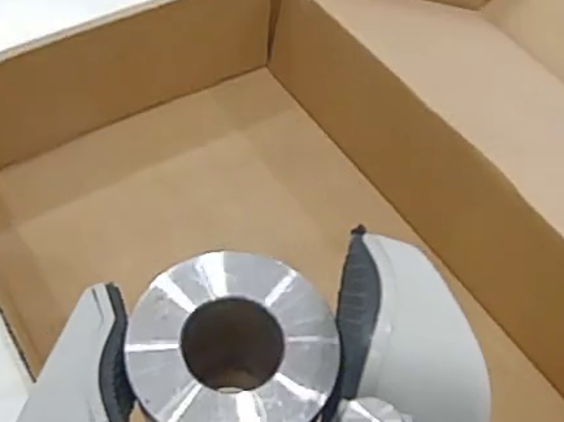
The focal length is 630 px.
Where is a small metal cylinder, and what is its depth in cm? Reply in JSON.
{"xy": [220, 420], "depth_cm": 10.3}
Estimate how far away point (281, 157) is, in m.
0.357
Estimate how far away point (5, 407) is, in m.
0.278
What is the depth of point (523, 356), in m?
0.296
